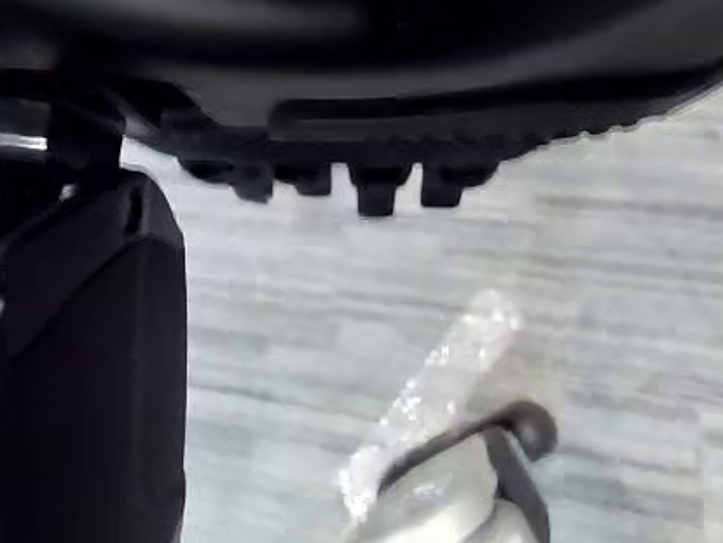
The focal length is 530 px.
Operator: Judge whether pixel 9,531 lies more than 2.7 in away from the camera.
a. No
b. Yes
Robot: a
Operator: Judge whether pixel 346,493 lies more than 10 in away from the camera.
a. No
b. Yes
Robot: b
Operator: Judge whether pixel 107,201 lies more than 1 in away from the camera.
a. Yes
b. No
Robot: a
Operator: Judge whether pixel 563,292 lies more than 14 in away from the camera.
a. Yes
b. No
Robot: a
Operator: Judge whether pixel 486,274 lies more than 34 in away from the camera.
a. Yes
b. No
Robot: b
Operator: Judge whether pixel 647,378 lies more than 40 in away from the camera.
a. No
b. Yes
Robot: a
